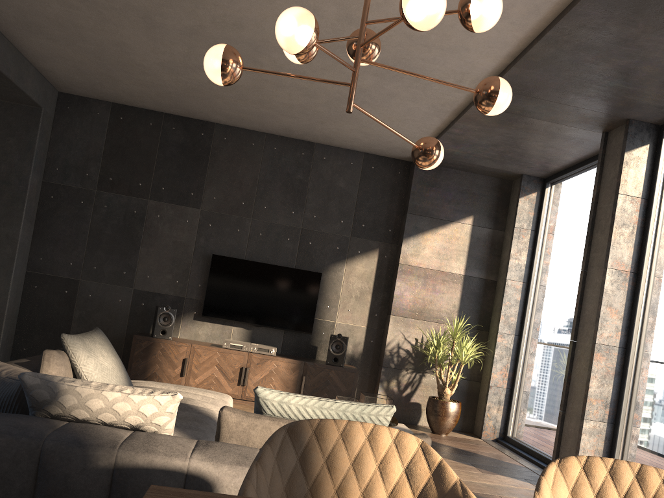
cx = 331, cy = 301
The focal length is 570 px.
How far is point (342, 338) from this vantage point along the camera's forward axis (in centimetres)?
623

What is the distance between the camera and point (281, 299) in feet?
21.6

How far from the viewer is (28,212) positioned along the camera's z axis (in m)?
6.15

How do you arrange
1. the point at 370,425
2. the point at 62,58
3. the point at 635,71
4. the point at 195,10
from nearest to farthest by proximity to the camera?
the point at 370,425 → the point at 635,71 → the point at 195,10 → the point at 62,58

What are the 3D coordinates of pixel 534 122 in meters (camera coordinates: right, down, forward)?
(1.75, -1.54, 4.94)

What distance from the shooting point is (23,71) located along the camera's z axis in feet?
18.1

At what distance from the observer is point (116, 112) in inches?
254

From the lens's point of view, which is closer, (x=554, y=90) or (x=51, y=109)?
(x=554, y=90)

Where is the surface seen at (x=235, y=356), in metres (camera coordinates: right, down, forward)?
(-1.02, 0.58, 6.07)

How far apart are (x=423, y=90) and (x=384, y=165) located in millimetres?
2038

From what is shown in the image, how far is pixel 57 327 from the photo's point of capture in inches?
251

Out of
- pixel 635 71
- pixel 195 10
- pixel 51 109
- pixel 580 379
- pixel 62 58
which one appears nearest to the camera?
pixel 635 71

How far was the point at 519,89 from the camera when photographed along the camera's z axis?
4346 millimetres

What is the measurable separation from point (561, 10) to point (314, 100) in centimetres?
257

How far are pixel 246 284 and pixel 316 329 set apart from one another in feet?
3.14

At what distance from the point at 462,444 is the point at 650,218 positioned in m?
2.77

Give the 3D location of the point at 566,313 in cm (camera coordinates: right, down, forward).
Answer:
(229, 12, 558)

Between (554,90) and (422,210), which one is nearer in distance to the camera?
(554,90)

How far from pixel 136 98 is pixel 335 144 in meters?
2.24

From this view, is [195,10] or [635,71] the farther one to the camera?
[195,10]

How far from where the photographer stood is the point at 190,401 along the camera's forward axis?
371 centimetres

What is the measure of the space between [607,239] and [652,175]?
0.60 metres

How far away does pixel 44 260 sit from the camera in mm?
6358
